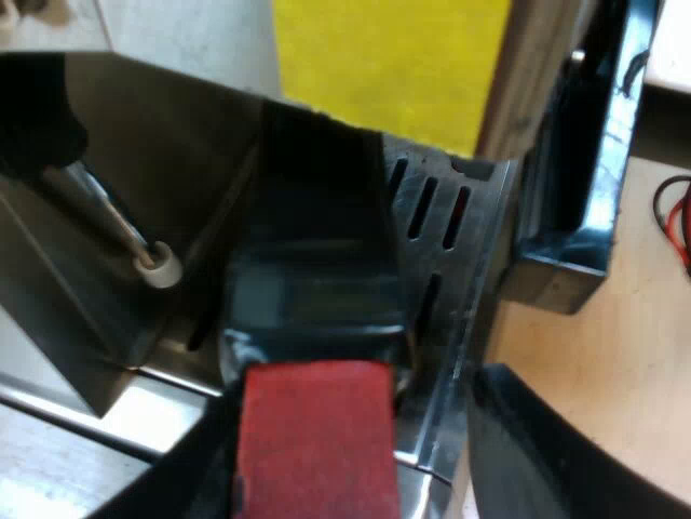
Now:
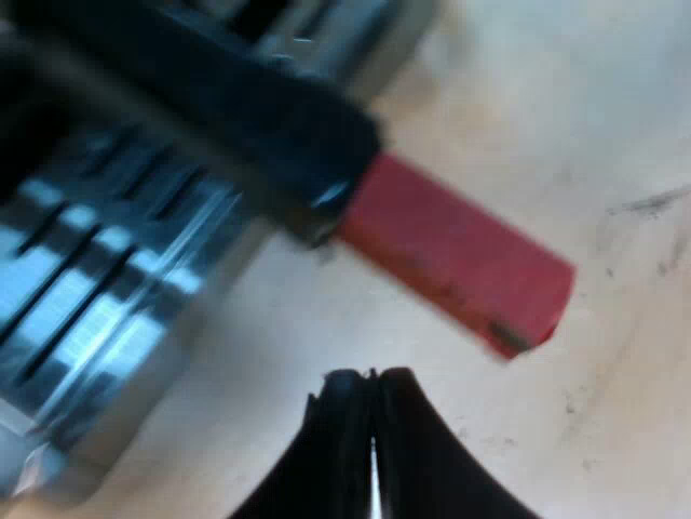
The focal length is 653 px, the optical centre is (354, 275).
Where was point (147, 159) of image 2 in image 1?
[417, 206]
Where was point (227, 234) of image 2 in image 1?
[507, 250]
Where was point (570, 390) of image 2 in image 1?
out of view
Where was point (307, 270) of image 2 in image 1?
hidden
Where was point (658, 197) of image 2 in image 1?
out of view
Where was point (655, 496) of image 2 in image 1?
out of view
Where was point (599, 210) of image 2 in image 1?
out of view
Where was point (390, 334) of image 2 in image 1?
[651, 325]
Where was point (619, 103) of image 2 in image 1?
out of view
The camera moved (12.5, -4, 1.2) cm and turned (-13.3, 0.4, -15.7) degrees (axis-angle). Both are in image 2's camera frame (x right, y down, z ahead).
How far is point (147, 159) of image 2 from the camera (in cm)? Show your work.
Same point in image 1: (417, 206)
Lens distortion: small
Without the rotation = (417, 206) rotated by (13.3, -0.4, 15.7) degrees = (454, 69)
Disparity in x = 454 - 147 = 307 px
Pixels from centre = 454 - 354 = 100 px
Depth = (focal length × move right - pixels from centre × move ahead) / disparity = (653 × 12.5 - 100 × 1.2) / 307 = (8162.5 - 120) / 307 = 8042.5 / 307 = 26.2 cm
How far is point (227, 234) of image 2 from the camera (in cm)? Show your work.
Same point in image 1: (507, 250)
Lens distortion: small
Without the rotation = (507, 250) rotated by (13.3, -0.4, 15.7) degrees = (529, 140)
Disparity in x = 529 - 227 = 302 px
Pixels from centre = 529 - 354 = 175 px
Depth = (focal length × move right - pixels from centre × move ahead) / disparity = (653 × 12.5 - 175 × 1.2) / 302 = (8162.5 - 210) / 302 = 7952.5 / 302 = 26.3 cm
